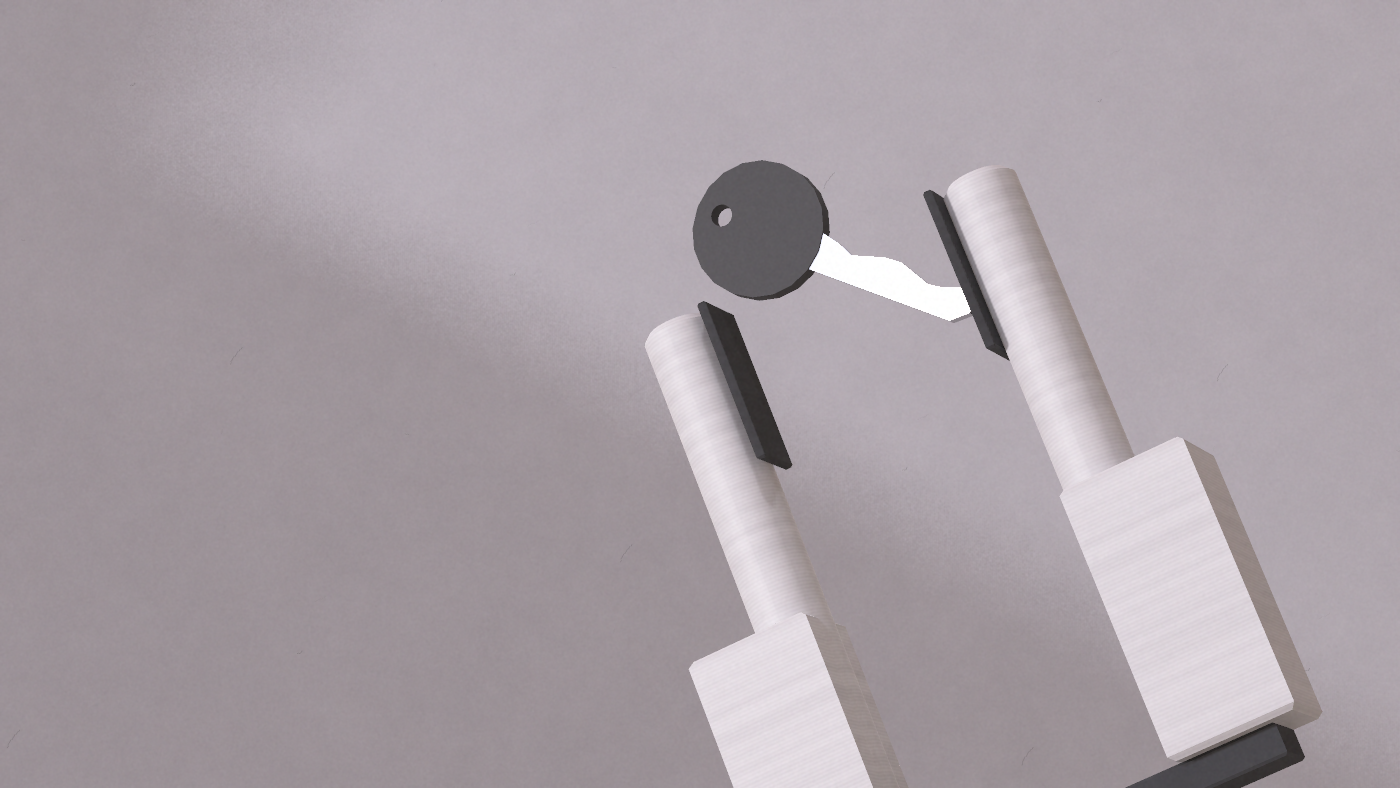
The key at (795, 244) sits 75cm from the camera.
Of the spot at pixel (776, 709) and the spot at pixel (210, 82), the shallower in depth is the spot at pixel (776, 709).
Seen from the camera, the spot at pixel (786, 755) lies at a depth of 73cm.
From the viewpoint of this photo, the spot at pixel (711, 663) is 73cm away.
From where the picture was taken, the spot at pixel (738, 773) is about 73cm away.
The image puts the spot at pixel (493, 471) at a depth of 178cm.
In this image, the depth of the spot at pixel (273, 144) is roughly 182cm.
